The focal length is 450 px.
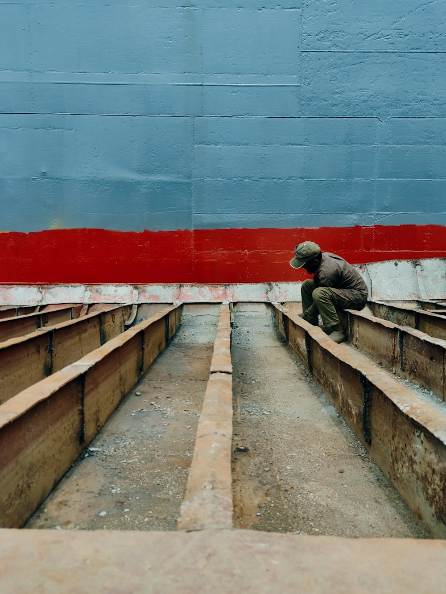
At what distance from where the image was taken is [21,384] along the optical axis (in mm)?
3717

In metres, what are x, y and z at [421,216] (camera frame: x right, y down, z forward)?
(4.20, -1.71, 9.52)

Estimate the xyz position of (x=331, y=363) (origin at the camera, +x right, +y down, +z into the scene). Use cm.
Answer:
(83, 51, 346)

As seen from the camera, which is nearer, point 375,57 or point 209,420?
point 209,420

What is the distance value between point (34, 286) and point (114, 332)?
3.25 m

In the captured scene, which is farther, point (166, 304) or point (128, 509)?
point (166, 304)

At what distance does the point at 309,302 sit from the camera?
6.58 meters

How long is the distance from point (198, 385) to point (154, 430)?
1.11 meters

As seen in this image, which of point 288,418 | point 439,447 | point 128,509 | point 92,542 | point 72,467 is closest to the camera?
point 92,542

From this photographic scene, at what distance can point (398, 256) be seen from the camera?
31.5 feet

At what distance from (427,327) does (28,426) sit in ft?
14.7

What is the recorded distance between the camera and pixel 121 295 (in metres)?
8.90

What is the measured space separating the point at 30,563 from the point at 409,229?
979 cm

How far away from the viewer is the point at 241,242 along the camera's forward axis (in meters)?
9.52

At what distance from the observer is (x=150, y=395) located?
380cm

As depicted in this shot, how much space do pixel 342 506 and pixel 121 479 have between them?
44.0 inches

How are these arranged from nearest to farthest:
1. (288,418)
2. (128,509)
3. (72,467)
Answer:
(128,509) → (72,467) → (288,418)

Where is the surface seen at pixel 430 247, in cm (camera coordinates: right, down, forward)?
(438, -105, 950)

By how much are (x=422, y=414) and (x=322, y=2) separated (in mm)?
10010

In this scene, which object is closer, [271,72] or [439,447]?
[439,447]

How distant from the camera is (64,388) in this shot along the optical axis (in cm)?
245

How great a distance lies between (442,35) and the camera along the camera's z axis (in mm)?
9438

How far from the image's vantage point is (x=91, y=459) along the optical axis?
2576 millimetres
